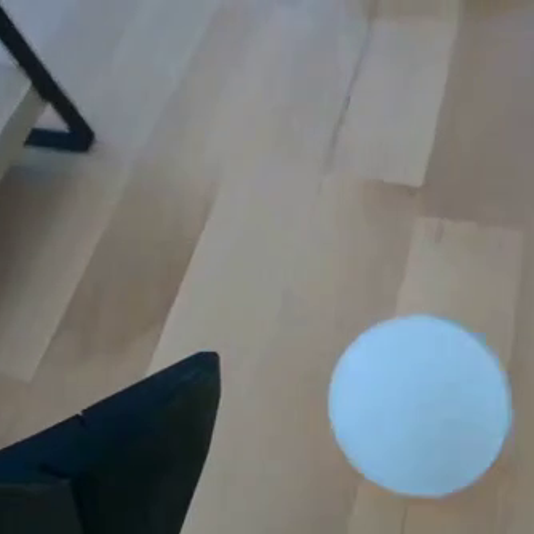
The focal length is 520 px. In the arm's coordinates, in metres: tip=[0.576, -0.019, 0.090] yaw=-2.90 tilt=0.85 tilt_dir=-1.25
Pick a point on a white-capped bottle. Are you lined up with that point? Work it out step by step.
White-capped bottle: at (421, 403)
Going straight down, the gripper lands at: (385, 410)
Gap right in the picture ≈ 0.009 m
Gap up in the picture ≈ 0.002 m
Picture right, in the arm's axes = (cos(yaw), sin(yaw)) = (cos(-2.90), sin(-2.90)) = (-0.971, -0.239)
Picture up, in the arm's axes = (-sin(yaw), cos(yaw)) = (0.239, -0.971)
Move = gap right · picture right + gap up · picture up = 0.009 · (-0.971, -0.239) + 0.002 · (0.239, -0.971) = (-0.008, -0.004) m
Target = tip + move = (0.576, -0.019) + (-0.008, -0.004) = (0.568, -0.023) m
Length of the move = √((-0.008)² + (-0.004)²) = 0.009 m
Lined up (within 0.02 m)? 0.009 < 0.02, so yes
